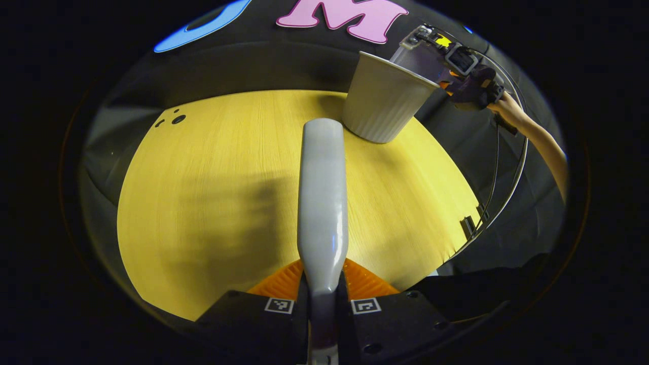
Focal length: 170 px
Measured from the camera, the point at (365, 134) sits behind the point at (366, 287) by 9.4 inches.
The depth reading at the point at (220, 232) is 7.0 inches.
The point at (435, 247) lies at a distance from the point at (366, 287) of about 8.7 inches.
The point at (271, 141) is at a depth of 11.0 inches.
